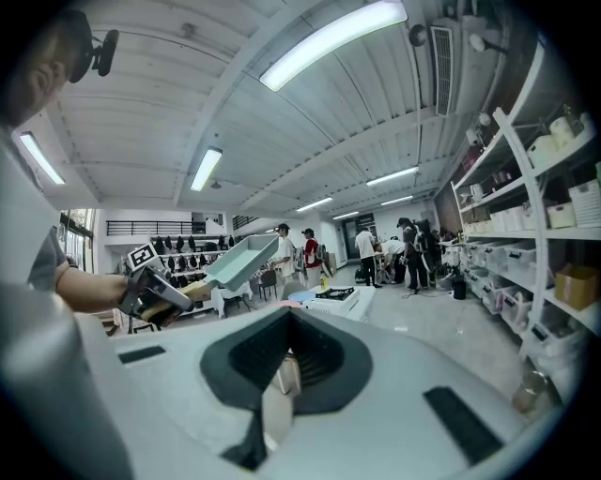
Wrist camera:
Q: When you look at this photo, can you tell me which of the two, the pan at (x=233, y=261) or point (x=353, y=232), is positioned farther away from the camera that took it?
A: point (x=353, y=232)
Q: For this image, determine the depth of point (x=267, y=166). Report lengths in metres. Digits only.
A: 2.58
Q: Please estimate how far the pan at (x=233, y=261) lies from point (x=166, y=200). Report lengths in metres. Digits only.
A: 3.94
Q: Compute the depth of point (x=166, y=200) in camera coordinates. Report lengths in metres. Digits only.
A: 2.75
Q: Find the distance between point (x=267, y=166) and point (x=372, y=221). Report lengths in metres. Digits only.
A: 4.56
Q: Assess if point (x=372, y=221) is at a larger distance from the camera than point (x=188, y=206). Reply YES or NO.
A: YES
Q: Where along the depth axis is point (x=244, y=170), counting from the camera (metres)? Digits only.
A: 2.58
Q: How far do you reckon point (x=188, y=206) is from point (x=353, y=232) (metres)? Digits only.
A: 5.75
